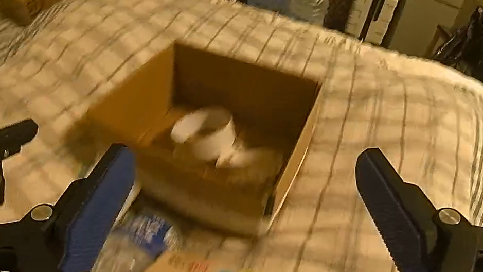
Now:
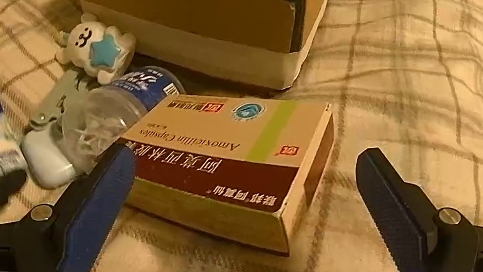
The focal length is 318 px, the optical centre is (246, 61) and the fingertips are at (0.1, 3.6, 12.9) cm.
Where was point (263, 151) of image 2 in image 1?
out of view
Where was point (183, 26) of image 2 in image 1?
[181, 189]
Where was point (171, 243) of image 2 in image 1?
out of view
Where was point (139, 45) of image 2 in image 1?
[145, 190]
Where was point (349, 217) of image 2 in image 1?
out of view
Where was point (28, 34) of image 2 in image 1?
[50, 163]
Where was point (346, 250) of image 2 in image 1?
out of view
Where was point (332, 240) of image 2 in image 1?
out of view
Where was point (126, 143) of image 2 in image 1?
out of view
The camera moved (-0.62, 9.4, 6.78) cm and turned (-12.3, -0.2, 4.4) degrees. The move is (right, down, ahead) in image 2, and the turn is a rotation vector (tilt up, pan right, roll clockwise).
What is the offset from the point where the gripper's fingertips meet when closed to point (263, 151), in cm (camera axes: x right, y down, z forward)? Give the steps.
Same point in image 1: out of view, so can't triangulate
Depth by eye ≈ 13.2 cm
Right of the camera = (x - centre x) · depth / focal length = (263 - 246) · 13.2 / 318 = 0.7 cm
Down from the camera = (y - centre y) · depth / focal length = (151 - 61) · 13.2 / 318 = 3.7 cm
From the fingertips = (right, down, depth) - fingertips = (0.7, 3.7, 13.2) - (0.1, 3.6, 12.9) = (0.6, 0.1, 0.3) cm
Is that point where the fingertips would close? yes
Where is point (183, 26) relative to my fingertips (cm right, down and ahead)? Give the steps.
Same point in image 1: (181, 189)
Lens distortion: too large to triangulate
Depth by eye ≈ 24.6 cm
Right of the camera = (x - centre x) · depth / focal length = (183 - 246) · 24.6 / 318 = -4.9 cm
Down from the camera = (y - centre y) · depth / focal length = (26 - 61) · 24.6 / 318 = -2.7 cm
From the fingertips = (right, down, depth) - fingertips = (-4.9, -2.7, 24.6) - (0.1, 3.6, 12.9) = (-5.0, -6.3, 11.7) cm
Is that point where the fingertips would close? no
